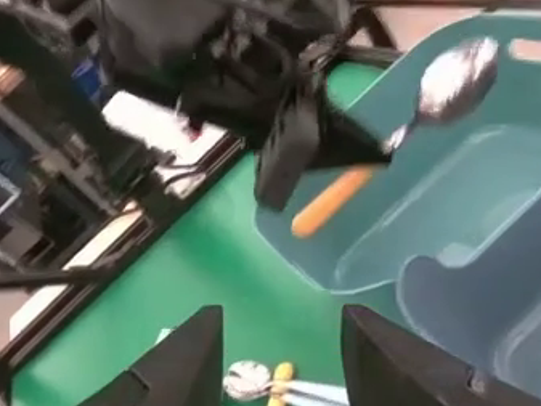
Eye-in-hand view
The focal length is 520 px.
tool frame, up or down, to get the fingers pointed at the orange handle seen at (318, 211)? In the tool frame, pointing straight at the orange handle seen at (318, 211) requires the gripper to move down.
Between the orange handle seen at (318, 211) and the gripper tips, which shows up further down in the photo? The gripper tips are further down in the photo.
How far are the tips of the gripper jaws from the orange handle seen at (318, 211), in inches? The fingertips are 11.9 in from the orange handle seen at (318, 211).
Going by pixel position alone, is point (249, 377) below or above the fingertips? Point (249, 377) appears below the fingertips in the 2D image.
